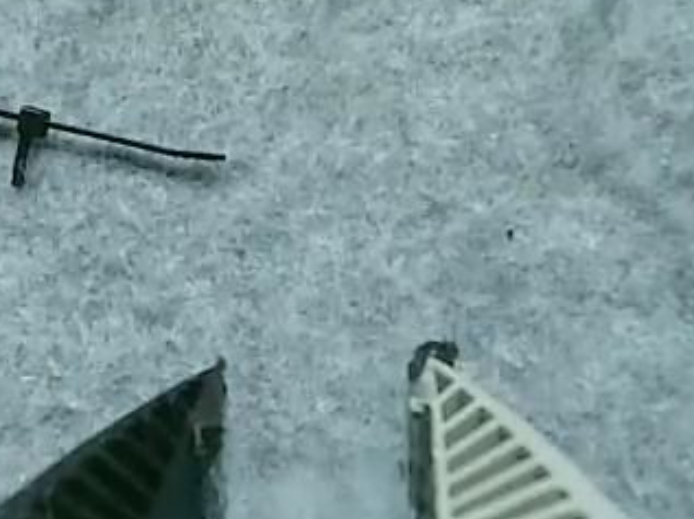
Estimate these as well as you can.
Q1. What is the distance between the camera and the spot at (397, 58), in cm? No need to be exact. Digits only.
A1. 17

Q2. What's the camera's distance to the spot at (276, 296), in cm? No need to be exact. Digits only.
A2. 16

Q3. What depth would a depth sensor at the camera report for the spot at (82, 165), in cm? No need to be exact. Digits only.
A3. 17

Q4. the spot at (213, 450) further than 5.8 centimetres from cam
(yes/no)
A4. Yes.

